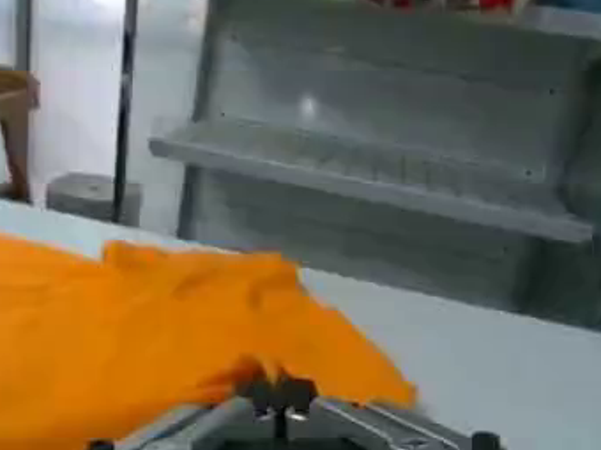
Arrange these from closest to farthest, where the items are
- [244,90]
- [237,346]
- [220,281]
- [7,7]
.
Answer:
1. [237,346]
2. [220,281]
3. [244,90]
4. [7,7]

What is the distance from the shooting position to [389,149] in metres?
1.51

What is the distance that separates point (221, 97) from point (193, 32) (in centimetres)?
17.7

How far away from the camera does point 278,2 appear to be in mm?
1484

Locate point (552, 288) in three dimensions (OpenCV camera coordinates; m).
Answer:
(0.581, 0.149, 1.389)

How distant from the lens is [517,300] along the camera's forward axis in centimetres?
151.4

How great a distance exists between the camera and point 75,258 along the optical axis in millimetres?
440

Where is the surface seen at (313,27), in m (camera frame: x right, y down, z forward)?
(0.029, -0.485, 1.482)

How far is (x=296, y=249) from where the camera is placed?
5.272ft

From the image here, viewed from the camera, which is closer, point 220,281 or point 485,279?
point 220,281

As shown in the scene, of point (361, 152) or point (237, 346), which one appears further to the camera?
point (361, 152)

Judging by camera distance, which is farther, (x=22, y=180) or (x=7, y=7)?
(x=7, y=7)

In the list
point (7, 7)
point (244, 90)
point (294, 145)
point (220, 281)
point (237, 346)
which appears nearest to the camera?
point (237, 346)

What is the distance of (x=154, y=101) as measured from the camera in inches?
57.00

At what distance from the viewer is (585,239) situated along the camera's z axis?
1.14 metres

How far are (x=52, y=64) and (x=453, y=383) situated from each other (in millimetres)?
1858

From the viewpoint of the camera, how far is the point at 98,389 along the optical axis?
298 mm

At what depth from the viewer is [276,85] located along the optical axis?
5.032 feet

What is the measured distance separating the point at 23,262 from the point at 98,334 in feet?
0.39

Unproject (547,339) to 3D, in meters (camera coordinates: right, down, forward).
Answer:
(0.191, 0.090, 0.464)

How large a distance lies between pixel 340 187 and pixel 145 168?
453 millimetres

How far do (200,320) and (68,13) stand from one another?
1.73 meters

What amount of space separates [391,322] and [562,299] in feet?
3.38
